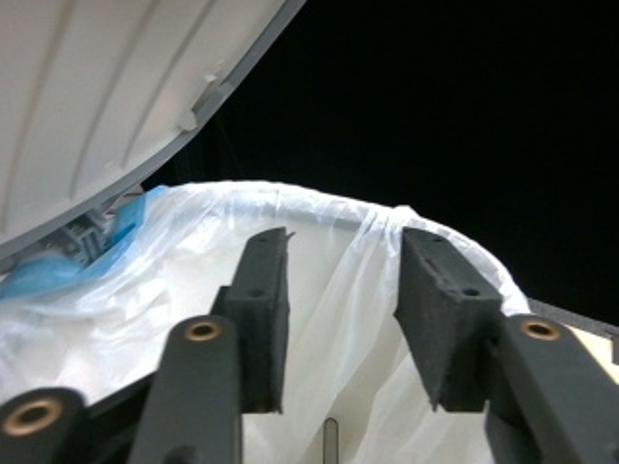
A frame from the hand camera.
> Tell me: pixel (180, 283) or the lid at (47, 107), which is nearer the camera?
lid at (47, 107)
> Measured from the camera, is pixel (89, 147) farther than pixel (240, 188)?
No
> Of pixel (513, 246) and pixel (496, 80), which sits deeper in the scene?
pixel (513, 246)
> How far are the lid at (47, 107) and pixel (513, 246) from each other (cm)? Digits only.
59.0
